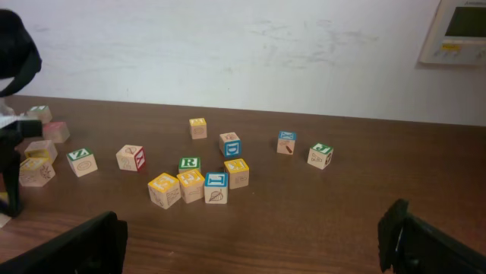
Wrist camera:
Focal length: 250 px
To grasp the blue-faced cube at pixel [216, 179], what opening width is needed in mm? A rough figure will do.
30 millimeters
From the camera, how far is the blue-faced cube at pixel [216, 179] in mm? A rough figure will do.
340 millimeters
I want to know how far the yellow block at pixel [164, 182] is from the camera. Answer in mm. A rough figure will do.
332 millimeters
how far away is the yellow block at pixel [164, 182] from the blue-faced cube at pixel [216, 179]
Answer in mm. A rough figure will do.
70 millimeters
